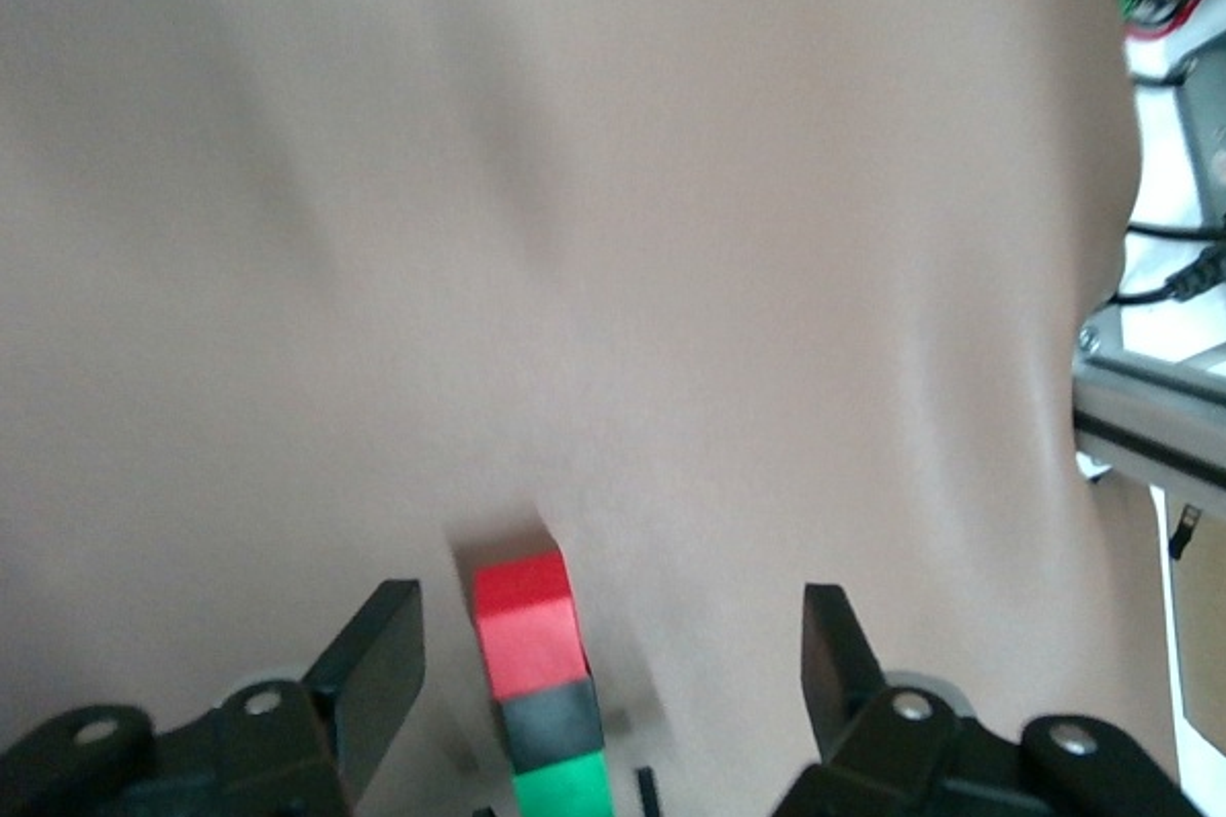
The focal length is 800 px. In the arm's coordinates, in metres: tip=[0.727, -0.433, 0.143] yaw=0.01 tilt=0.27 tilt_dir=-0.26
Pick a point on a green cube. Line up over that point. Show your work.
Green cube: at (563, 797)
Where the gripper would land: (539, 452)
Offset right in the image ≈ -0.001 m
Offset up in the image ≈ -0.117 m
Image right, in the arm's axes = (cos(yaw), sin(yaw)) = (cos(0.01), sin(0.01)) = (1.000, 0.010)
Image up, in the arm's axes = (-sin(yaw), cos(yaw)) = (-0.010, 1.000)
Move = offset right * image right + offset up * image up = -0.001 * (1.000, 0.010) + (-0.117) * (-0.010, 1.000) = (0.000, -0.117) m
Target = tip + move = (0.727, -0.433) + (0.000, -0.117) = (0.727, -0.550) m
Distance to move = sqrt(0.000^2 + (-0.117)^2) = 0.117 m
Lined up before moving (within 0.02 m)? 0.117 >= 0.02, so no
